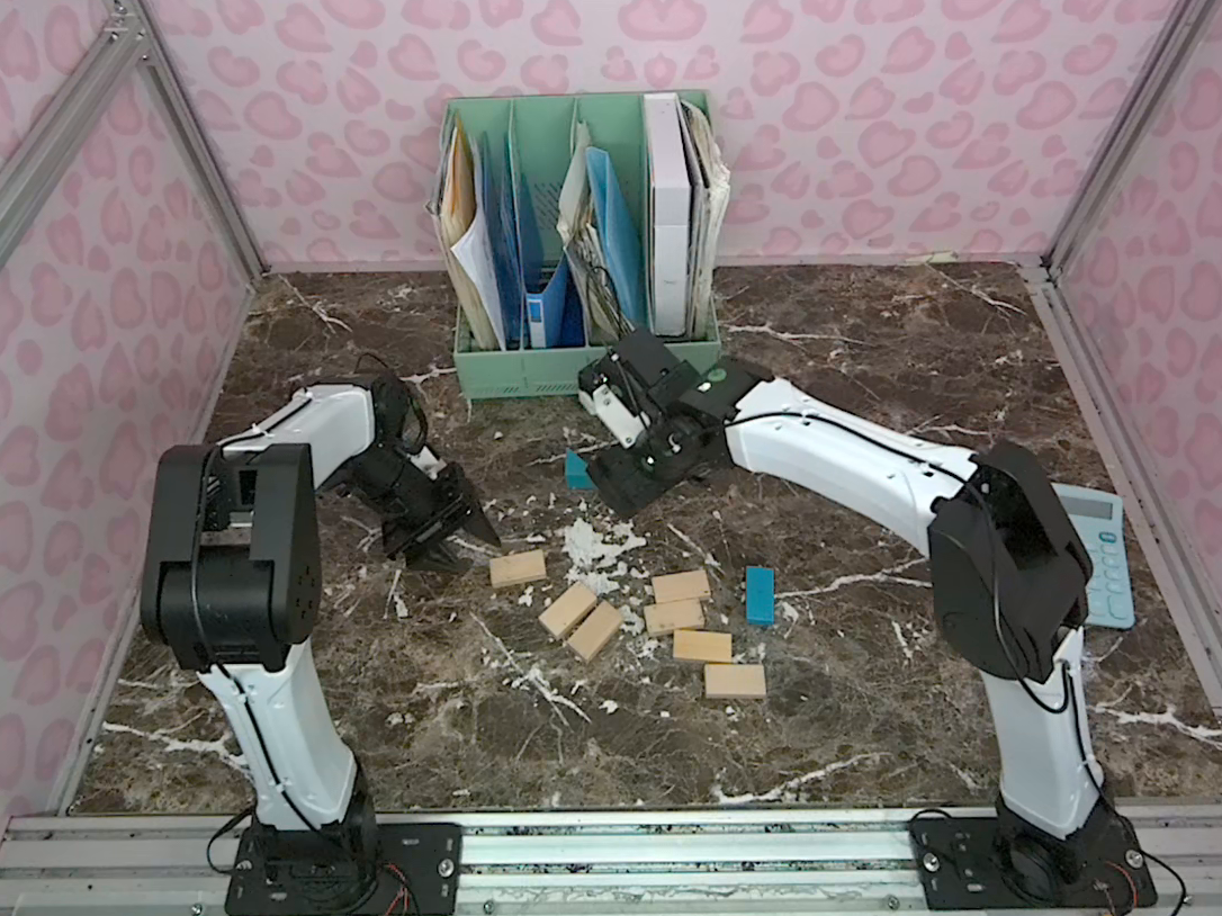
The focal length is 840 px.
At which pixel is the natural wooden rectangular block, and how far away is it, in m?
(517, 568), 0.928 m
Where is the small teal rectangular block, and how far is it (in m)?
(762, 582), 0.922 m
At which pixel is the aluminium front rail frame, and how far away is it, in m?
(59, 872), 0.762 m
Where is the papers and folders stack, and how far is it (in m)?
(655, 267), 1.054 m
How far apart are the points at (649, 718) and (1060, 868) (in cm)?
36.2
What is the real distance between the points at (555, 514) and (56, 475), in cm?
51.7
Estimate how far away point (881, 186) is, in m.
1.18
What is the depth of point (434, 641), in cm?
88.5
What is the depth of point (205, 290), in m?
1.16
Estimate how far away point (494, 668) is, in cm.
87.1
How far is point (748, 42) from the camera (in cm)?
101.6
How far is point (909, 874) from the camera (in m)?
0.76
